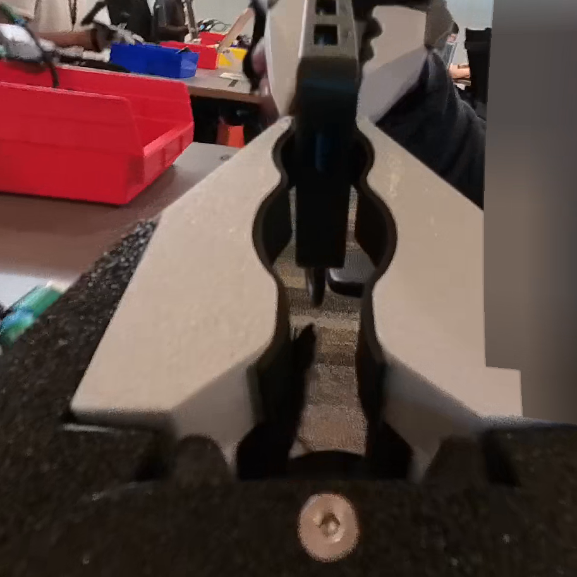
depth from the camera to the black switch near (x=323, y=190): 119 millimeters.
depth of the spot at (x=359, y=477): 239 millimeters.
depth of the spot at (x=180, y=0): 3359 millimeters.
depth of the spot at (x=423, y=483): 58 millimeters.
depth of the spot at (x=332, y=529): 59 millimeters.
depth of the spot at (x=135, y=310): 81 millimeters.
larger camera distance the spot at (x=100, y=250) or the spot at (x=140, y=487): The spot at (x=100, y=250).
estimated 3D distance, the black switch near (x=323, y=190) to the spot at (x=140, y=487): 77 millimeters.
